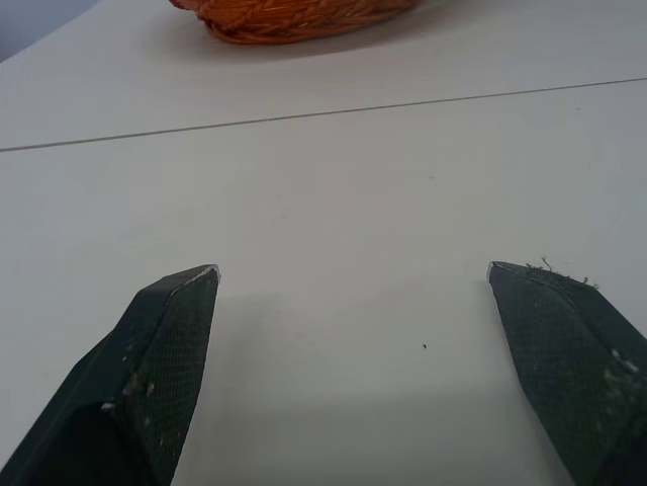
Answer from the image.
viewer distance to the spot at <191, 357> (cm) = 8.0
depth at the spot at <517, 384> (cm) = 9.1
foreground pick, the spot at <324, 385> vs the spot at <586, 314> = spot at <586, 314>
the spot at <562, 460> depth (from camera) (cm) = 7.1
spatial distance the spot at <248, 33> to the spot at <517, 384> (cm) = 27.6
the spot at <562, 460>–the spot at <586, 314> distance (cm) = 2.7
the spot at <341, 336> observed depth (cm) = 10.4
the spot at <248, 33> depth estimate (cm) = 27.7
